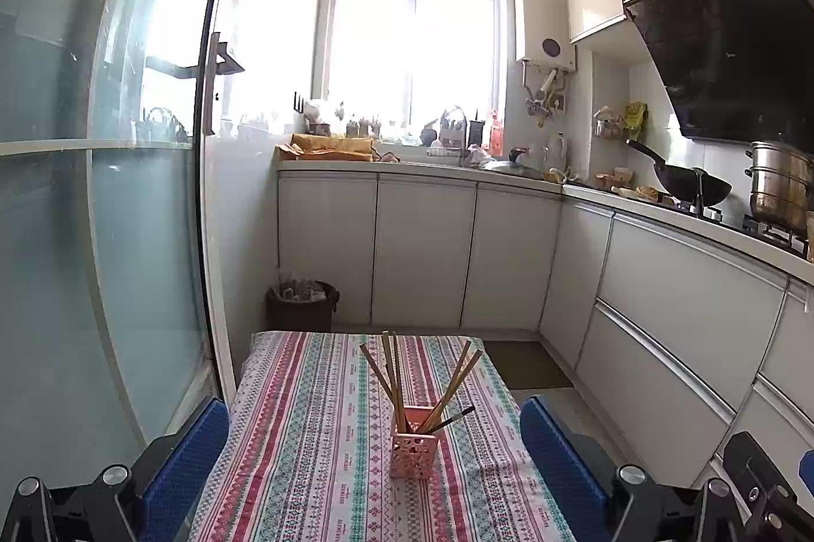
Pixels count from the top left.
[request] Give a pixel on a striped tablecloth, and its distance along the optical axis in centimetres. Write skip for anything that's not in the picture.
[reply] (x=319, y=532), 42.3 cm
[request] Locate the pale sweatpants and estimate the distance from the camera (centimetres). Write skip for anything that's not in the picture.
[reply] skip
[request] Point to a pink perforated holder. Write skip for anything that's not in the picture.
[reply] (x=412, y=454)
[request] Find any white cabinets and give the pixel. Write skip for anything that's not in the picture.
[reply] (x=423, y=252)
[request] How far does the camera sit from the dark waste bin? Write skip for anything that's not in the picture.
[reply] 126.2 cm
